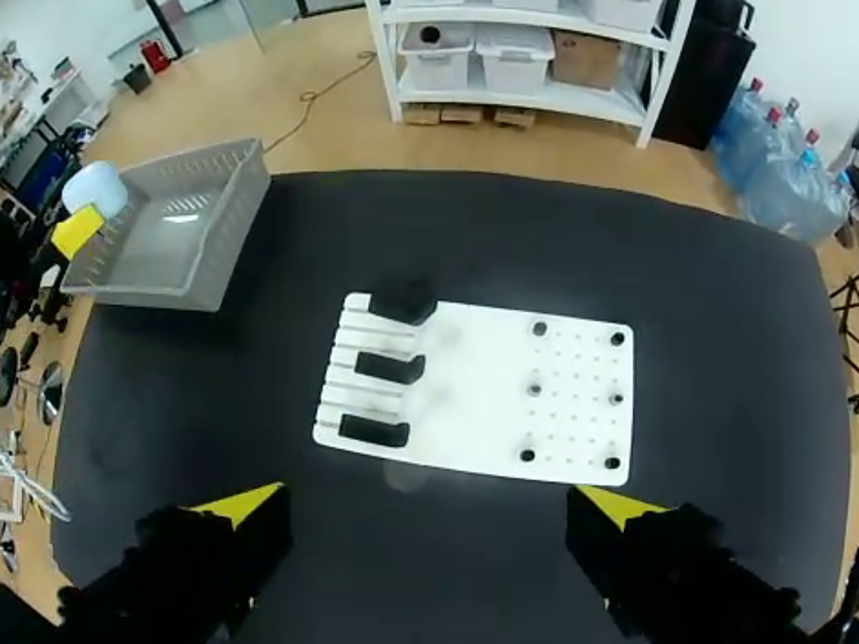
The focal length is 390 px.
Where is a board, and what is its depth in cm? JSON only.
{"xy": [486, 433], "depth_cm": 33.7}
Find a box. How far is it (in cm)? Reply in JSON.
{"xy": [177, 225], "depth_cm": 47.3}
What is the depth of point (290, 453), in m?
0.348
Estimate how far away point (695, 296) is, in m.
0.368
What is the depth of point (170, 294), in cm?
34.3
